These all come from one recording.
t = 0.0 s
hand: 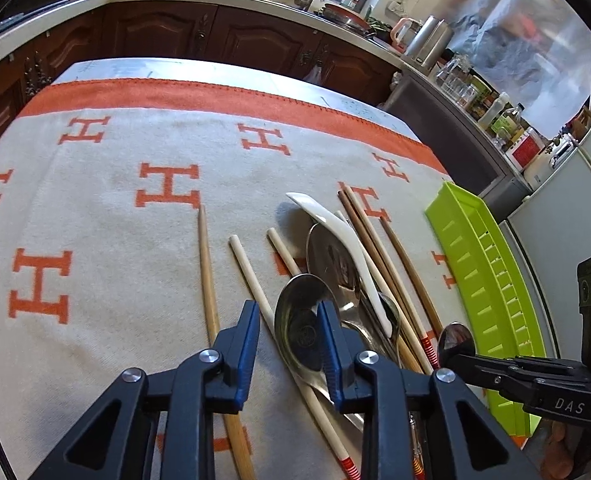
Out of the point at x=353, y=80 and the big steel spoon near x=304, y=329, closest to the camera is the big steel spoon near x=304, y=329.
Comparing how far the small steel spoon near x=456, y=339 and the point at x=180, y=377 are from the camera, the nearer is the point at x=180, y=377.
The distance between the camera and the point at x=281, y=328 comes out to 125mm.
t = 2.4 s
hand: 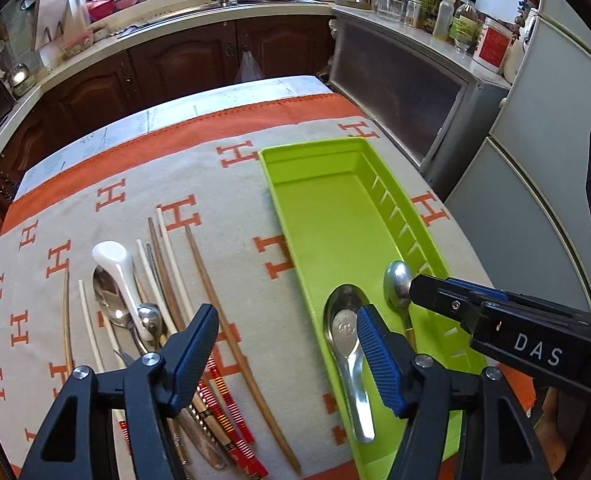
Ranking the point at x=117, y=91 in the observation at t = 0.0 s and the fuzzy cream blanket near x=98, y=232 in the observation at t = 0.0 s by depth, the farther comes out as the point at x=117, y=91 in the observation at t = 0.0 s.
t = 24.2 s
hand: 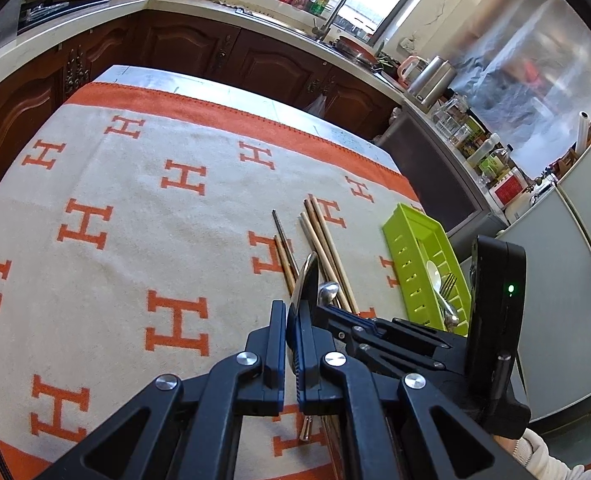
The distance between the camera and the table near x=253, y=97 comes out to 438mm.
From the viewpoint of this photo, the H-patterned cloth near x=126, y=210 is 188mm away.
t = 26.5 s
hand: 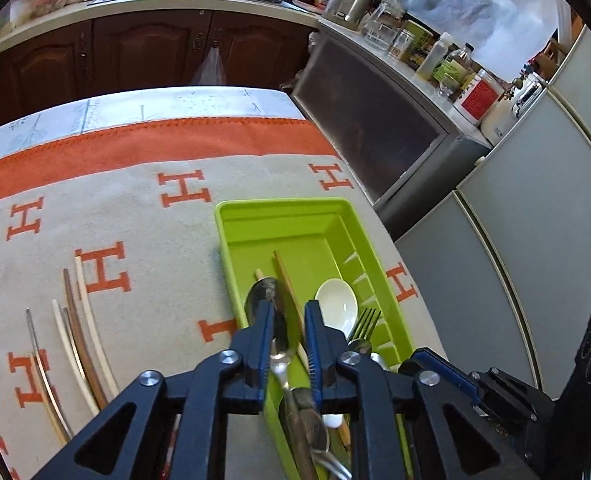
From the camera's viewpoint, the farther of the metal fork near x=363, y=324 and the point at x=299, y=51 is the point at x=299, y=51.
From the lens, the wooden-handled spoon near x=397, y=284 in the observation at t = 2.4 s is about 209mm away.
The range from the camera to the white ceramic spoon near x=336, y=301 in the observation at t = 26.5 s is 205mm.
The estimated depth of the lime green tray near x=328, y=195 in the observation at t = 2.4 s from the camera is 271mm.
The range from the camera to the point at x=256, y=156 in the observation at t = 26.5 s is 281mm.
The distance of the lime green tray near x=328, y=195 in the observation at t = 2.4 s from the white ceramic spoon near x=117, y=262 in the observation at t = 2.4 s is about 222mm.
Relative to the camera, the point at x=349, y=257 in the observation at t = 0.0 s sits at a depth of 162mm.
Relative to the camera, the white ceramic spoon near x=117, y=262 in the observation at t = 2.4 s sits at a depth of 193mm.
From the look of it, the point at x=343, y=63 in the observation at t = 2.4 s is 776mm from the camera.
